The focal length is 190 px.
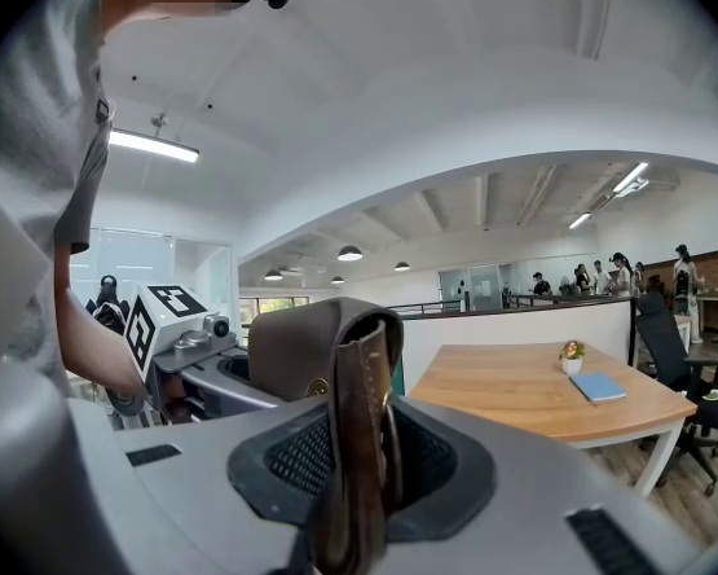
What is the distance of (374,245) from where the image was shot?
6.637m

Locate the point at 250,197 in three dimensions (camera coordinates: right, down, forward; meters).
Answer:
(-1.973, -1.635, 3.175)

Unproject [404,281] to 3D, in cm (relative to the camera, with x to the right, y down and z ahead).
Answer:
(163.8, -22.0, 694.9)

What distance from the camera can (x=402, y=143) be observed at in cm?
166.9

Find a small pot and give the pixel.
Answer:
(569, 354)

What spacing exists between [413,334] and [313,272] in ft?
18.634

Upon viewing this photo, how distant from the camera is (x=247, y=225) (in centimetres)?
316.3

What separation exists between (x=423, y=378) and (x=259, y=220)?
324.3 centimetres

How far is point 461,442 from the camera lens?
0.059m

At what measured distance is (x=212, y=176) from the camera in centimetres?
267.6

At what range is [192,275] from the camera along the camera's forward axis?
2.803 meters

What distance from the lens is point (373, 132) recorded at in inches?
73.35

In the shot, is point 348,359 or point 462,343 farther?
point 462,343

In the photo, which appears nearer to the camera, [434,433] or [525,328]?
[434,433]

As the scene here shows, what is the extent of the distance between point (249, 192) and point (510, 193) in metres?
5.915

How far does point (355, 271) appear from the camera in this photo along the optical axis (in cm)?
763.2

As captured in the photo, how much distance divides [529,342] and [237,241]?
13.472ft

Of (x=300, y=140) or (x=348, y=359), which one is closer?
(x=348, y=359)
